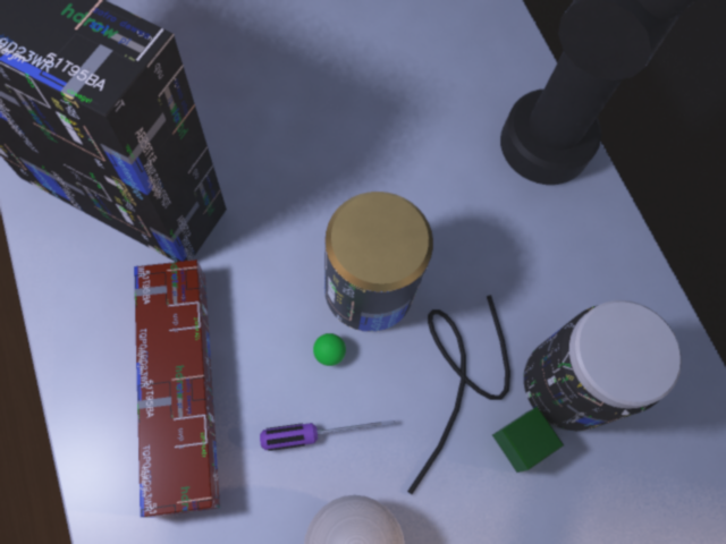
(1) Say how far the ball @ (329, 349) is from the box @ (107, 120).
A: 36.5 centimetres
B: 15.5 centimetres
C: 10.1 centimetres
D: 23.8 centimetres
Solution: D
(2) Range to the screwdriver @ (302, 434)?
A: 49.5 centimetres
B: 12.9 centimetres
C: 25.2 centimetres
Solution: A
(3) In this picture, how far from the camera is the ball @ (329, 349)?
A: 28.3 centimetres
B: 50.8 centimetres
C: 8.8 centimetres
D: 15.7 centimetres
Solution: B
